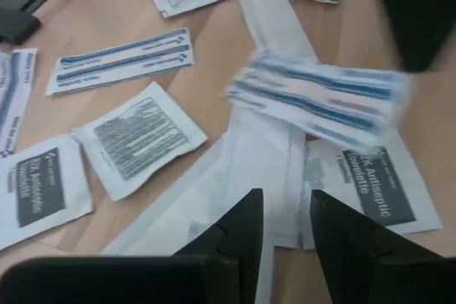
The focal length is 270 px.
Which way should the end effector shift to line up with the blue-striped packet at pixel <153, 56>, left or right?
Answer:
left
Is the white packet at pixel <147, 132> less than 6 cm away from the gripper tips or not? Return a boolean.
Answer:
false
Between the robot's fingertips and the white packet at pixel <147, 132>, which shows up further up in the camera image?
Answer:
the white packet at pixel <147, 132>
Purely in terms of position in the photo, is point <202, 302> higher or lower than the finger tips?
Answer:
lower
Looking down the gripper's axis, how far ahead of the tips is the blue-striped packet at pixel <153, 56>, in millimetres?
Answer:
90 mm
